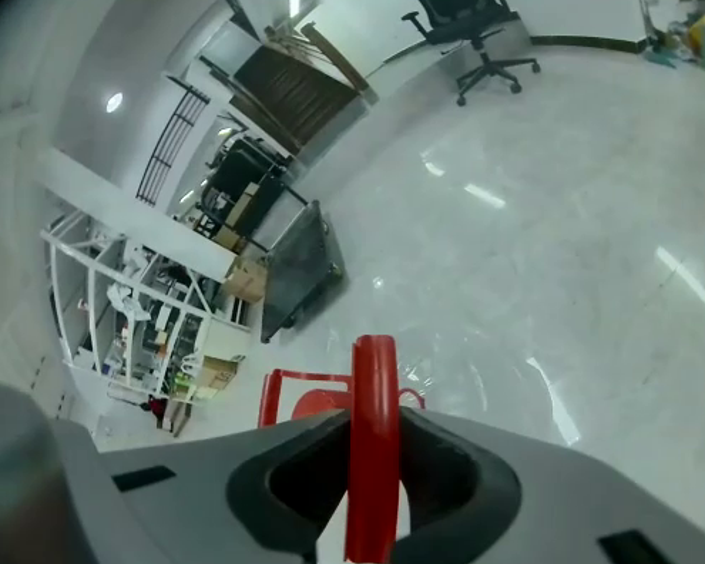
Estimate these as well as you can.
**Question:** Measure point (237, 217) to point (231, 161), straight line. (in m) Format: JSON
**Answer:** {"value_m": 1.33}

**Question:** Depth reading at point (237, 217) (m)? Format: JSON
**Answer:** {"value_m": 2.03}

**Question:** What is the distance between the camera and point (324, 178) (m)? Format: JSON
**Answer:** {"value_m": 1.80}

